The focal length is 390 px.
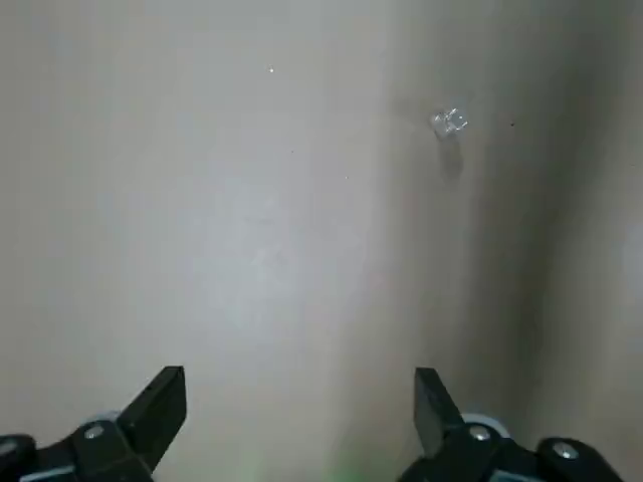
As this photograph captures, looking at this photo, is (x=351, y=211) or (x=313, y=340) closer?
(x=351, y=211)

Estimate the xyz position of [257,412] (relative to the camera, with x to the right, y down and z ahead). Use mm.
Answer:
(-109, 275, 644)

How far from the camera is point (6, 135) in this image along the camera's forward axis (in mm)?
559

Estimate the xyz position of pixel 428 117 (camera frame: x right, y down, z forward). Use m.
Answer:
(0.142, -0.174, 0.526)

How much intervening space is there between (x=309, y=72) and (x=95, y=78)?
0.298 metres

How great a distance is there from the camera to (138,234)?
0.584 meters

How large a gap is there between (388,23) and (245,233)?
0.343m

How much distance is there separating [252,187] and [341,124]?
15.3cm

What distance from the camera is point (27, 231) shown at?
0.590 meters

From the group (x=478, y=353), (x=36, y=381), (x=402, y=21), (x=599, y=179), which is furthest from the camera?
(x=36, y=381)

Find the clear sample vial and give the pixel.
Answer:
(449, 122)

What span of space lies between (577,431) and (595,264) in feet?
0.923

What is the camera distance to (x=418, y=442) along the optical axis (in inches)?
25.30

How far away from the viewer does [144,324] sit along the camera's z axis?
2.023 ft

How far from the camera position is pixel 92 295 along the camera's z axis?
0.610 meters

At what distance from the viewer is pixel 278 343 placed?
0.613 metres

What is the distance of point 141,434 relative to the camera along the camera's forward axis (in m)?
0.109

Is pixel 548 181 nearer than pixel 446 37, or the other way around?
pixel 446 37
